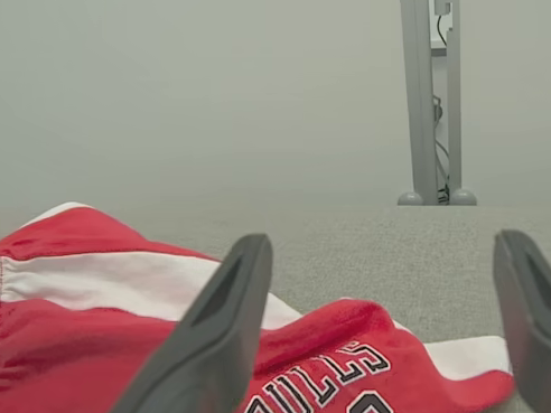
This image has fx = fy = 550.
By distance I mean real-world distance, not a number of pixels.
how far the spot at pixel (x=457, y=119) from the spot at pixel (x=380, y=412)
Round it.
23 in
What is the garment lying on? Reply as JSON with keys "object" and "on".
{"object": "garment", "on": "grey textured surface"}
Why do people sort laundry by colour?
Sorting helps keep dye from dark or bright clothes from staining lighter ones.
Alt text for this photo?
A red and white sports garment lies on a grey surface between two dark gripper fingers.
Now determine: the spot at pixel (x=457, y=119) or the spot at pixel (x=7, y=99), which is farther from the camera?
the spot at pixel (x=7, y=99)
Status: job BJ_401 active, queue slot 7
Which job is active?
BJ_401
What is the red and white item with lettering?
It is a sports garment, apparently a jersey, with outlined lettering on it.
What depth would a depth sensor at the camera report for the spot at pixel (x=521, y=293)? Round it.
3 in
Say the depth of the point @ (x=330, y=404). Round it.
9 in
